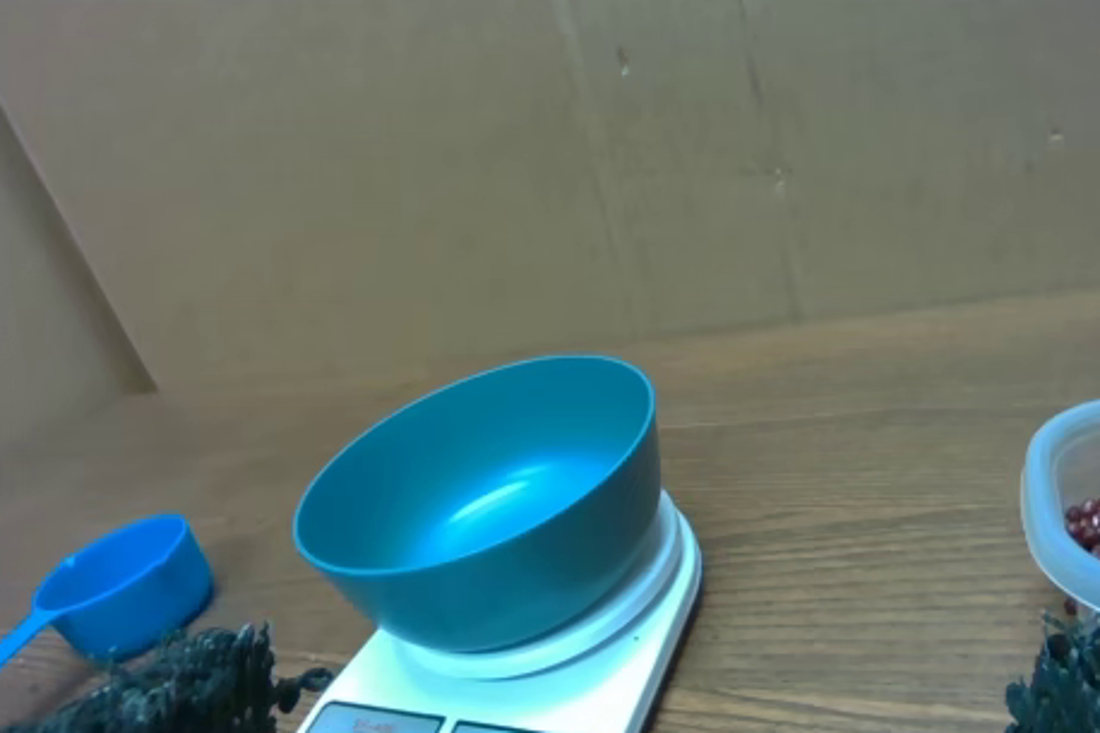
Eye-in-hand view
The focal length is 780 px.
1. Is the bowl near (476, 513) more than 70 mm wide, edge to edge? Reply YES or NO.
YES
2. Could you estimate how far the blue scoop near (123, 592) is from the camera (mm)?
441 mm or so.
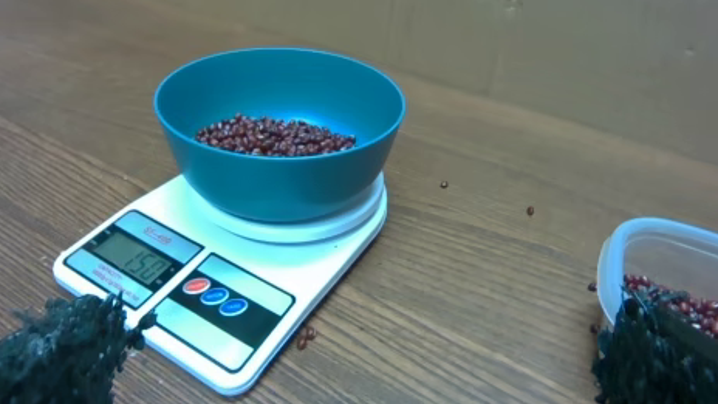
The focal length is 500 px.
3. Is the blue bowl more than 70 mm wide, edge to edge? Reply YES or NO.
YES
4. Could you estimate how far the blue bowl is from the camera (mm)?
423 mm or so.
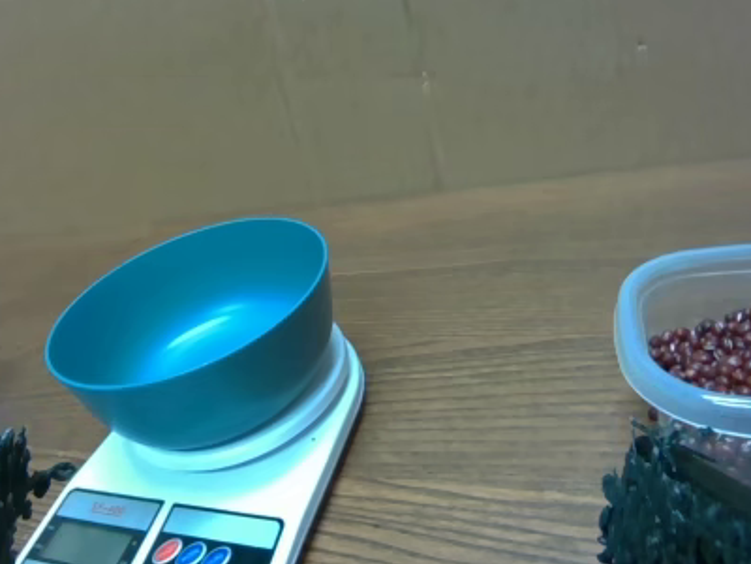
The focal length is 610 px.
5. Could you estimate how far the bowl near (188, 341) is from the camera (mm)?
418 mm or so.
